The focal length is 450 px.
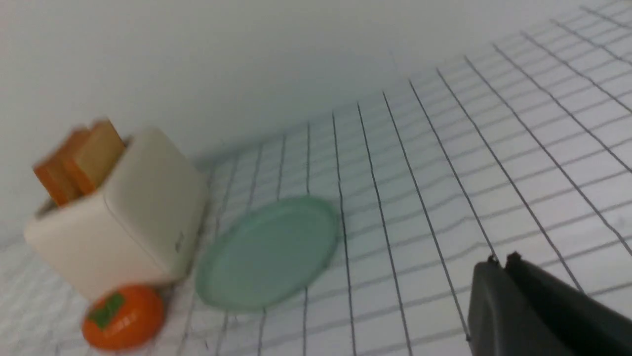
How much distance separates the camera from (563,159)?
0.458m

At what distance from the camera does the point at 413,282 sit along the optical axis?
0.422m

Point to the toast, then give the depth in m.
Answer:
(78, 158), 0.496 m

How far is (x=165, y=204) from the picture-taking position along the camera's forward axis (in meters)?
0.561

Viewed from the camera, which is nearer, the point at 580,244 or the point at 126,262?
the point at 580,244

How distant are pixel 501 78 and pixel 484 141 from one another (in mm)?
142

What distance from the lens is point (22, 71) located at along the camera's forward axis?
2.469 ft

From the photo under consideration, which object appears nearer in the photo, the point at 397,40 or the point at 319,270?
the point at 319,270

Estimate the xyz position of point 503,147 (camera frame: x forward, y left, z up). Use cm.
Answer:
(51.3, -20.4, 4.4)

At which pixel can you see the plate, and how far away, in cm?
(267,252), 55.2 cm

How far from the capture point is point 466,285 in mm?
394

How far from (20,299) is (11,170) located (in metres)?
0.272

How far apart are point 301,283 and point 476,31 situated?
1.648 feet

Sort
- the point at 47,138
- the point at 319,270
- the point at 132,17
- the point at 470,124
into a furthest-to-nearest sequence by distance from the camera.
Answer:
1. the point at 47,138
2. the point at 132,17
3. the point at 470,124
4. the point at 319,270

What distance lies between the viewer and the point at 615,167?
420 millimetres

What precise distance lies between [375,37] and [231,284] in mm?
446

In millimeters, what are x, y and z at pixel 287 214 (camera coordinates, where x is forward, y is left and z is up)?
(594, 51, -38)

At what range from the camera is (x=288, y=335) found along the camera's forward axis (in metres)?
0.439

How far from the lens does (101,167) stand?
52.1cm
